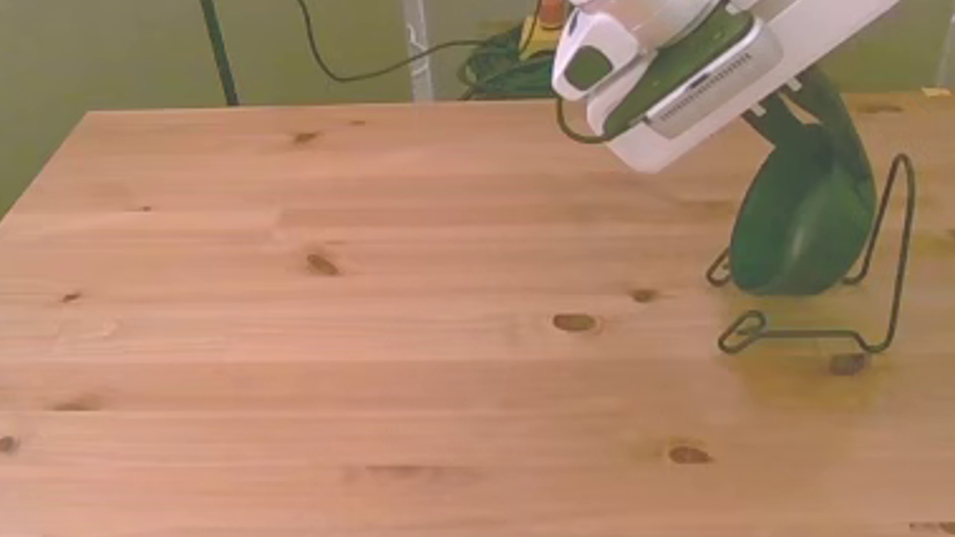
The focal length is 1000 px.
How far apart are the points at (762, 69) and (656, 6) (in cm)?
8.5
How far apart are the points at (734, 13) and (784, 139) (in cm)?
9.7
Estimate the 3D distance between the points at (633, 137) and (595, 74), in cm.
6.1
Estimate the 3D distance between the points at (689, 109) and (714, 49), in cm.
4.3
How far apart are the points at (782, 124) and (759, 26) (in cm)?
7.5
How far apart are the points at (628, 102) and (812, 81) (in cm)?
10.9
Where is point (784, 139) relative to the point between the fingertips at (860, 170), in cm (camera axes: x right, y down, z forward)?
-5.3, -1.9, -2.0
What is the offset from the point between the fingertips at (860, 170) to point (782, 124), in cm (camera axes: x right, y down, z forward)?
-5.7, -2.8, -2.7
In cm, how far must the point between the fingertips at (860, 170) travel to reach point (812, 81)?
8.3
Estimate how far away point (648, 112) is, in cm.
60.8
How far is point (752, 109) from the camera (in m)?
0.60
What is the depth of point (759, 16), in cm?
55.9
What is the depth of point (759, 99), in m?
0.60
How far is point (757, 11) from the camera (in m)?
0.56
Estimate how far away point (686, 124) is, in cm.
61.0
